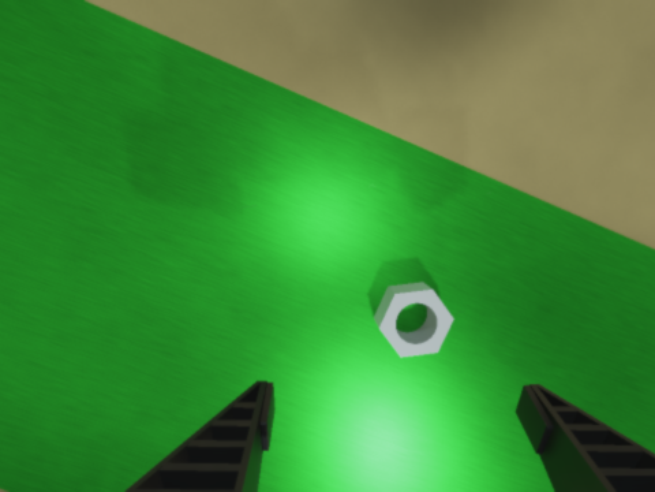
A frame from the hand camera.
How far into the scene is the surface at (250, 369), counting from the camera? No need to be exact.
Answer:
It's roughly 21 centimetres from the lens.
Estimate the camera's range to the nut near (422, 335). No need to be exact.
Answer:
21 centimetres or so.
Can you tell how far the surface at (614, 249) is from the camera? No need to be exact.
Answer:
That's 21 centimetres.
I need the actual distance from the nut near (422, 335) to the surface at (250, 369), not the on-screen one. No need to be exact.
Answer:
I'd say 9 centimetres.
